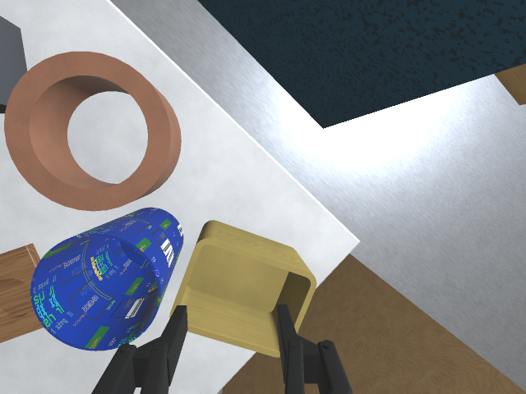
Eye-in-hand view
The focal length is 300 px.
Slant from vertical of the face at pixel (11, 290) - 90 deg
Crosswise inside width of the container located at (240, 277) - 60 mm
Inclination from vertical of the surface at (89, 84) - 0 deg
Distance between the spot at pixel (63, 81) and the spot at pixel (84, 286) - 136 mm
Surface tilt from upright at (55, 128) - 0 deg
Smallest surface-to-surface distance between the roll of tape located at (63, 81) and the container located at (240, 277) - 50 mm
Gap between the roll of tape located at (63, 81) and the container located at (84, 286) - 7 mm
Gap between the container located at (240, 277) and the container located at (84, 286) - 8 mm
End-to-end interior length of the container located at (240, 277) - 83 mm
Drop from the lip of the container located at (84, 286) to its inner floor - 110 mm
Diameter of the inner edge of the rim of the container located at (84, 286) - 61 mm
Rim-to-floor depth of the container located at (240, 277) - 59 mm
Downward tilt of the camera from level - 81 deg
